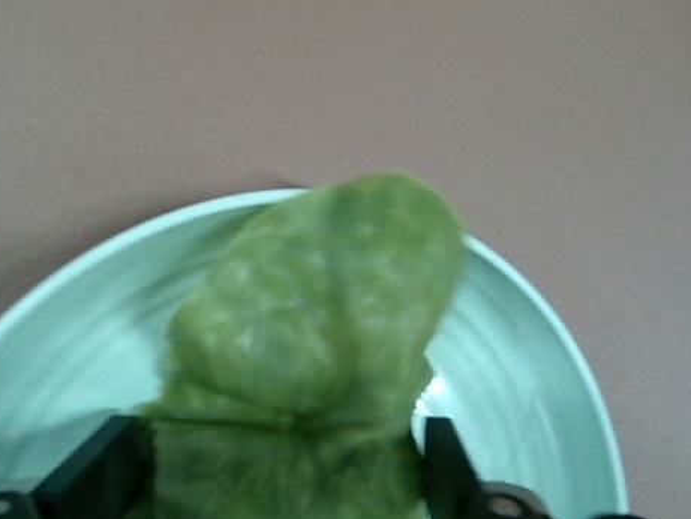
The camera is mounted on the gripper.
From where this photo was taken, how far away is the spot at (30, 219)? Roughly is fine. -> 0.14 metres from the camera.
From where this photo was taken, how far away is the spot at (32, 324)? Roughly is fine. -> 0.14 metres from the camera.
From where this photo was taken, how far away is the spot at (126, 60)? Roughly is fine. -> 0.15 metres from the camera.
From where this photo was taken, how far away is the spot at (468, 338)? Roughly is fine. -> 0.18 metres from the camera.
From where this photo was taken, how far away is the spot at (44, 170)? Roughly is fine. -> 0.14 metres from the camera.
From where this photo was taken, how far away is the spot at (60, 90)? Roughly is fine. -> 0.14 metres from the camera.
